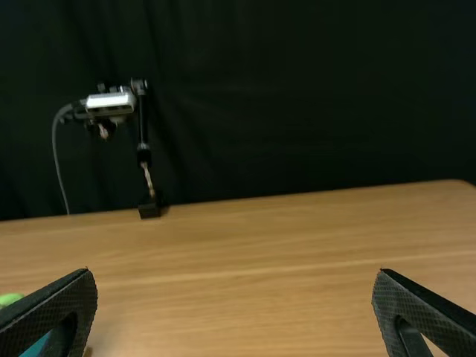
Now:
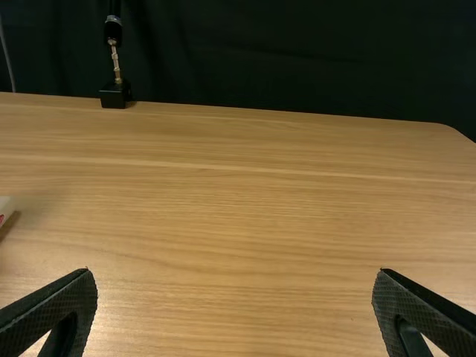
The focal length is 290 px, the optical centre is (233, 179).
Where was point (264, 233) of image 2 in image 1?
[300, 343]
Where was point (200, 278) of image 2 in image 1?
out of view
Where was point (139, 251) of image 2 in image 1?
out of view
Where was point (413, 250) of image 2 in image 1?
hidden
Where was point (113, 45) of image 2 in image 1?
[145, 167]
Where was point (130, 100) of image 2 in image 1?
[164, 206]
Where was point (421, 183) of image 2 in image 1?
[442, 259]
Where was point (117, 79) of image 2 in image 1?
[151, 192]
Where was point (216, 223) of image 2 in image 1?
[255, 337]
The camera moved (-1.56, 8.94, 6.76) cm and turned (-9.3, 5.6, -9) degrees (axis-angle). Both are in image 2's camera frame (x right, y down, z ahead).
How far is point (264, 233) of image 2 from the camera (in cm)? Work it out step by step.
In image 1: (300, 343)
Lens distortion: small
With the camera's turn undone = (300, 343) rotated by (9.3, -5.6, 9) degrees = (246, 290)
Disparity in y = 290 - 233 = 57 px
Pixels from centre = 290 - 179 = 111 px
Depth = (focal length × move down - pixels from centre × move ahead) / disparity = (290 × 8.94 - 111 × 6.76) / 57 = (2592.6 - 750.36) / 57 = 1842.24 / 57 = 32.3 cm
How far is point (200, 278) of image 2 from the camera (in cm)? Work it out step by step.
In image 1: out of view, so can't triangulate
Depth by eye ≈ 26.5 cm
